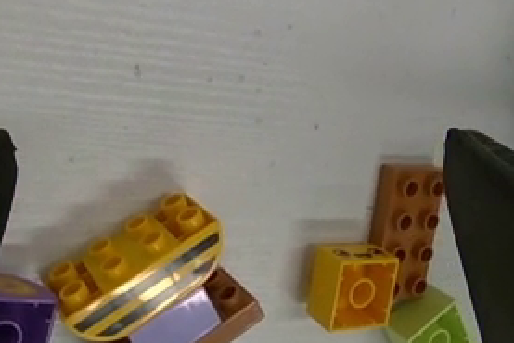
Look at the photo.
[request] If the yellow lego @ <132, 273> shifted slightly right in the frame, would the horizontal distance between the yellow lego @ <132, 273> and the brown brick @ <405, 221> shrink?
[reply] yes
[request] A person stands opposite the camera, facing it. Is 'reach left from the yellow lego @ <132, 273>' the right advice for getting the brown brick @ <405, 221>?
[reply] yes
